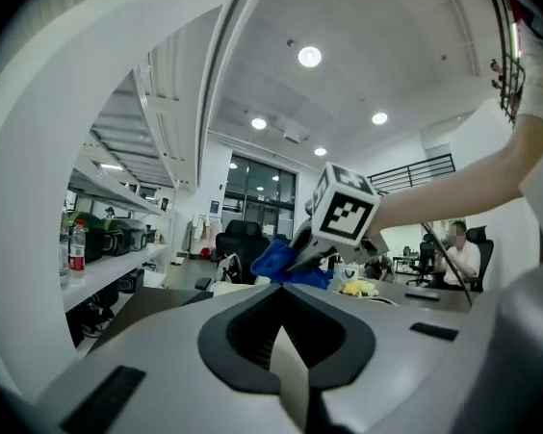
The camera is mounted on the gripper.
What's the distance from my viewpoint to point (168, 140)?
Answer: I'd estimate 2348 millimeters.
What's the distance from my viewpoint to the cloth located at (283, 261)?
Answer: I'd estimate 245 millimeters.
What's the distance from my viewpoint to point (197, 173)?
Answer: I'd estimate 3911 millimeters.
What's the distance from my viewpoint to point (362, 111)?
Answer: I'd estimate 4004 millimeters.
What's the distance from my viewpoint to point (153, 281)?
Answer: I'd estimate 1406 millimeters.
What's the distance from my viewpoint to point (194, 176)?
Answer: I'd estimate 3508 millimeters.
